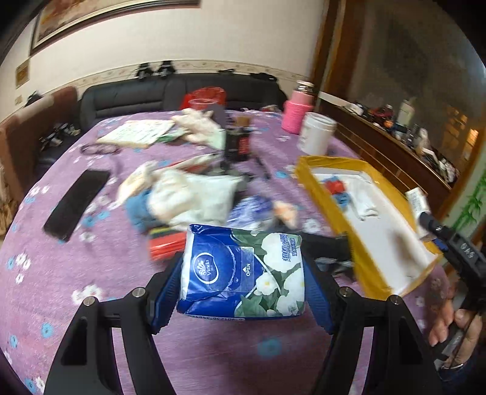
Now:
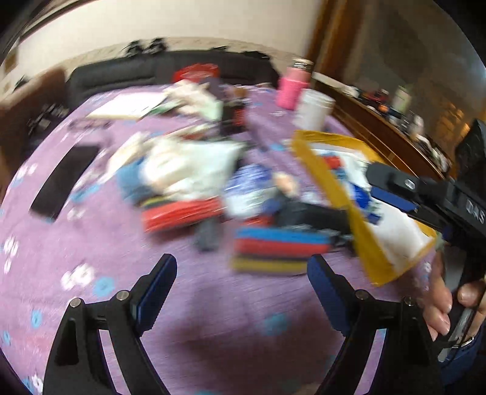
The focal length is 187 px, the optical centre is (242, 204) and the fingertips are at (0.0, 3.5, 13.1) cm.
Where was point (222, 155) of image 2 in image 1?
[222, 188]
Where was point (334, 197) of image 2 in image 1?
[335, 223]
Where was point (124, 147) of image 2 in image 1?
[132, 177]
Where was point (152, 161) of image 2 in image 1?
[158, 192]
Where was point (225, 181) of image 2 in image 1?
[227, 213]
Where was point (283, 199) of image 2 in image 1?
[282, 229]
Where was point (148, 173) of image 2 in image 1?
[154, 204]
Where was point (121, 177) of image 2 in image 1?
[129, 206]
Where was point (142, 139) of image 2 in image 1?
[150, 169]
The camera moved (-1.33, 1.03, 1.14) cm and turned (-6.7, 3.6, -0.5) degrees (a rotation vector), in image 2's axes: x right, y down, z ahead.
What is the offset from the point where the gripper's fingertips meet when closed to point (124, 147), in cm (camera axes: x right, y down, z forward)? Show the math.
Same point in image 1: (132, 177)
Lens distortion: too large to triangulate
Depth by eye ≈ 22.5 cm
Right of the camera ≈ -17.2 cm
Down from the camera ≈ -8.3 cm
Offset = (right, down, depth) - fingertips = (-17.2, -8.3, 22.5) - (0.0, 3.5, 13.1) = (-17.2, -11.8, 9.4) cm
Is that point where the fingertips would close? no
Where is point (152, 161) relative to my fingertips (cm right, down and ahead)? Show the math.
Same point in image 1: (158, 192)
Lens distortion: too large to triangulate
Depth by eye ≈ 18.6 cm
Right of the camera ≈ -9.9 cm
Down from the camera ≈ -4.8 cm
Offset = (right, down, depth) - fingertips = (-9.9, -4.8, 18.6) - (0.0, 3.5, 13.1) = (-9.9, -8.3, 5.5) cm
Is that point where the fingertips would close? no
